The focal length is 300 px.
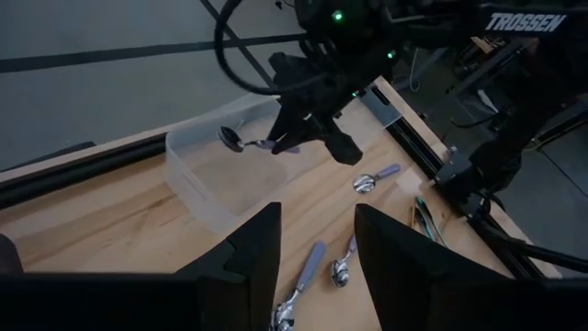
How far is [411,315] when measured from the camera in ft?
0.223

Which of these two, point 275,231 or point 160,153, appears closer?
point 275,231

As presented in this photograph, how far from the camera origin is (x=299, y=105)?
35.6 centimetres

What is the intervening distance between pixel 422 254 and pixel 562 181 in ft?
15.960

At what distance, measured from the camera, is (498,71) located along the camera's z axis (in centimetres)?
279.9

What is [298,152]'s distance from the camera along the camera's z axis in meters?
0.540

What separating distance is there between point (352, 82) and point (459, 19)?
122 mm

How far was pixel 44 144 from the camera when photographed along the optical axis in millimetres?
1131

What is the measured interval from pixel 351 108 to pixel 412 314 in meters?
0.672

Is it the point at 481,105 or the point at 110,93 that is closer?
the point at 110,93

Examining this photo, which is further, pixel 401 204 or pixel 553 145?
pixel 553 145

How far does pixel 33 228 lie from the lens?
30.0 centimetres

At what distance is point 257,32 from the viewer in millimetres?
2274

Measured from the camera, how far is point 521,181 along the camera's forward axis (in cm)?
308.0

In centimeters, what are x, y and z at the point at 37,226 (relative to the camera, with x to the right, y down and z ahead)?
(-26.6, 6.0, 30.3)

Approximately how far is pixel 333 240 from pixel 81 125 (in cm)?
126.5

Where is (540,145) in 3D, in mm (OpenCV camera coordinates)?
(3171, -291, 3807)

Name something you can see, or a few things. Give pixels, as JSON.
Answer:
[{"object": "clear container", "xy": [207, 170]}]
